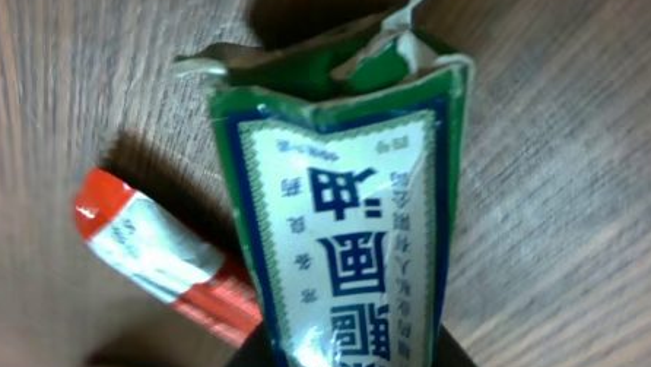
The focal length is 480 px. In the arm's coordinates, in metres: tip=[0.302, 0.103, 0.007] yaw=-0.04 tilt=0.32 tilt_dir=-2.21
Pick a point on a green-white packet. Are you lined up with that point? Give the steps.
Green-white packet: pixel (337, 110)
Spot straight below the gripper: (367, 251)
Offset right in the picture ~ 0.000 m
Offset up in the picture ~ 0.059 m
Picture right, in the arm's axes = (cos(yaw), sin(yaw)) = (cos(-0.04), sin(-0.04)) = (0.999, -0.040)
Picture up, in the arm's axes = (-sin(yaw), cos(yaw)) = (0.040, 0.999)
Move = offset right * picture right + offset up * picture up = 0.000 * (0.999, -0.040) + 0.059 * (0.040, 0.999) = (0.002, 0.059) m
Target = tip + move = (0.302, 0.103) + (0.002, 0.059) = (0.304, 0.162) m
Length of the move = sqrt(0.002**2 + 0.059**2) = 0.059 m
Lined up (within 0.02 m)? 0.059 >= 0.02, so no
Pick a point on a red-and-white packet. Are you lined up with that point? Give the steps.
Red-and-white packet: pixel (137, 237)
Spot straight below the gripper: (367, 251)
Offset right in the picture ~ -0.051 m
Offset up in the picture ~ 0.006 m
Picture right, in the arm's axes = (cos(yaw), sin(yaw)) = (cos(-0.04), sin(-0.04)) = (0.999, -0.040)
Picture up, in the arm's axes = (-sin(yaw), cos(yaw)) = (0.040, 0.999)
Move = offset right * picture right + offset up * picture up = -0.051 * (0.999, -0.040) + 0.006 * (0.040, 0.999) = (-0.051, 0.008) m
Target = tip + move = (0.302, 0.103) + (-0.051, 0.008) = (0.251, 0.111) m
Length of the move = sqrt((-0.051)**2 + 0.008**2) = 0.052 m
Lined up (within 0.02 m)? 0.052 >= 0.02, so no
